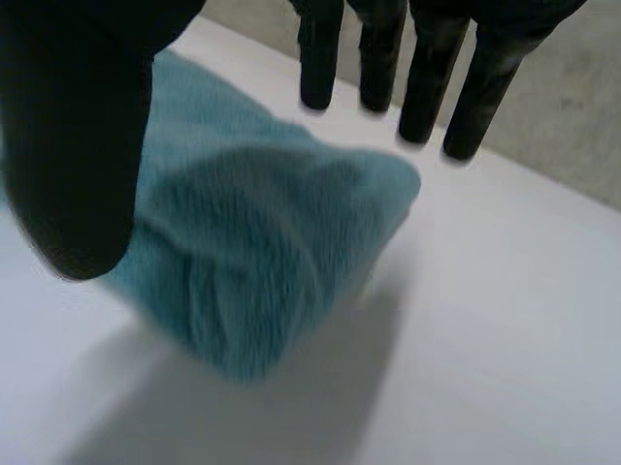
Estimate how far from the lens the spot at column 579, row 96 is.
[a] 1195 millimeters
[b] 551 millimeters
b
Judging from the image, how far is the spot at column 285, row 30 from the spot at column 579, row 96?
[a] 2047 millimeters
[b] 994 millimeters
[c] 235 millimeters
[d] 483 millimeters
d
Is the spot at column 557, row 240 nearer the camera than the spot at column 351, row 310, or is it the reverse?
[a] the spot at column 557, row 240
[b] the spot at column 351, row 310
b
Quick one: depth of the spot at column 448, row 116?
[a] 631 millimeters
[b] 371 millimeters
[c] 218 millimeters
a
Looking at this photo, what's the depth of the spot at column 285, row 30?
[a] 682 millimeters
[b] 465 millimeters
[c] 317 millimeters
a
